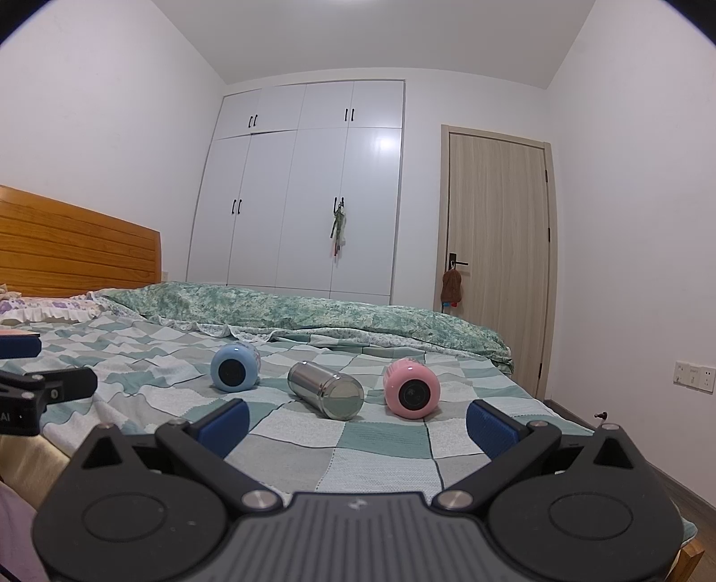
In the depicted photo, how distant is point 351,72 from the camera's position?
7.685ft

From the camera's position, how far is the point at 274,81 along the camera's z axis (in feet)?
7.984

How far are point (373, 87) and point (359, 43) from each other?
0.440 m

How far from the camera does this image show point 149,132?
1766mm

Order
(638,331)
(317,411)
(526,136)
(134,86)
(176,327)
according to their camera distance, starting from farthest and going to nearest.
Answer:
(526,136), (134,86), (638,331), (176,327), (317,411)

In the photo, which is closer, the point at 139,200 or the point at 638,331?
the point at 638,331

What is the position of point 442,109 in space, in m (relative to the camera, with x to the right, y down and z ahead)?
(0.655, -1.728, 2.257)

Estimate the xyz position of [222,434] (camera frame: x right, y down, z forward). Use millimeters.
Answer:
(-49, 39, 105)

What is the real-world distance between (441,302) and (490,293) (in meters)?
0.370

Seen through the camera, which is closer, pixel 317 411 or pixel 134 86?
pixel 317 411

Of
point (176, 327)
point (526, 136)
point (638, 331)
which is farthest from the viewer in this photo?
point (526, 136)

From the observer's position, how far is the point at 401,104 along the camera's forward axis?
2299 millimetres

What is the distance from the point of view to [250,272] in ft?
8.148

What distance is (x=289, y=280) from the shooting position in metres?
2.442

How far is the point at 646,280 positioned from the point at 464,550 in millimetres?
1795

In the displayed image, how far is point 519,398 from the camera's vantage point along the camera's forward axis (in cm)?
50.1

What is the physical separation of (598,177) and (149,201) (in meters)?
3.085

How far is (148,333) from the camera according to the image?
0.953m

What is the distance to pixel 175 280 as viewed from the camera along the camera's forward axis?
7.952ft

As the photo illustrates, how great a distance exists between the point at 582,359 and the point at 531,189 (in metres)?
1.331

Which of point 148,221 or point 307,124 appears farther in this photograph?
point 307,124

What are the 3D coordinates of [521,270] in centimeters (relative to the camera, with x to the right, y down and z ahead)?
(116.2, -36.9, 221.7)

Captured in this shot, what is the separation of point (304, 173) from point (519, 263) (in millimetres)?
1778
